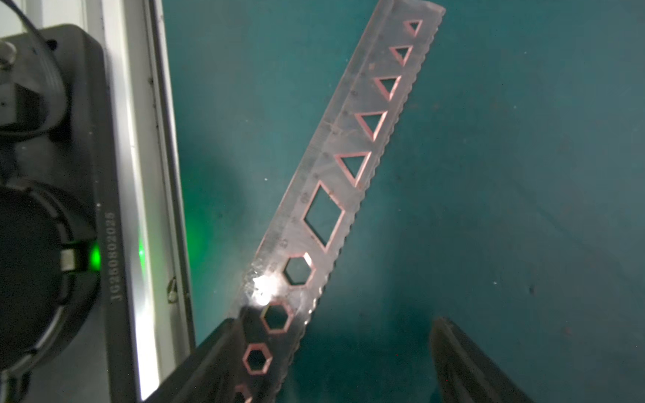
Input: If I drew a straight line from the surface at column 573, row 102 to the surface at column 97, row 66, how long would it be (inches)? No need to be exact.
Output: 9 inches
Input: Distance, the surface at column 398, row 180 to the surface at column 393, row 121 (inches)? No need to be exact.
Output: 1 inch
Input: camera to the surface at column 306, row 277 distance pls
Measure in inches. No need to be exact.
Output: 4 inches
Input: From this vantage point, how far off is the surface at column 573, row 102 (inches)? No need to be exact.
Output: 5 inches
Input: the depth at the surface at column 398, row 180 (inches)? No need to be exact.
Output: 4 inches
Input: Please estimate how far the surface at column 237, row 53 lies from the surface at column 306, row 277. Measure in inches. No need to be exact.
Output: 4 inches
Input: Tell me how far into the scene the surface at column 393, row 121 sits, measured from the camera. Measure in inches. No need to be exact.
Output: 5 inches
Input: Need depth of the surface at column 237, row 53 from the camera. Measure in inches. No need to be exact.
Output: 5 inches
